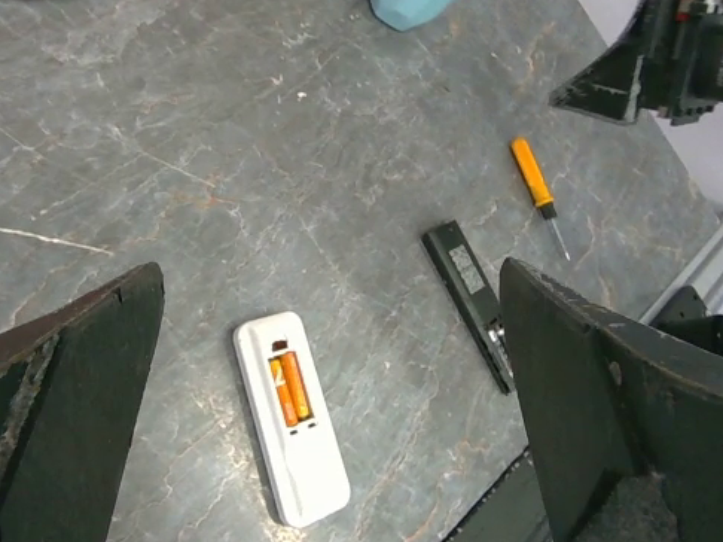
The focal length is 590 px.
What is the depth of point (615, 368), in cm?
8.6
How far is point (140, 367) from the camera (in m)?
0.132
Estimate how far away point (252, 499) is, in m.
0.367
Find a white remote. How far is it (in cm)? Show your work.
Pixel: (292, 437)
Endpoints: (260, 317), (319, 518)
Apparent size = √((319 − 260)² + (518 − 317)²) = 209 px
Actual size ≈ 13.2 cm
Depth = focal length × actual size ÷ apparent size = 590 × 13.2 ÷ 209 = 37.3 cm
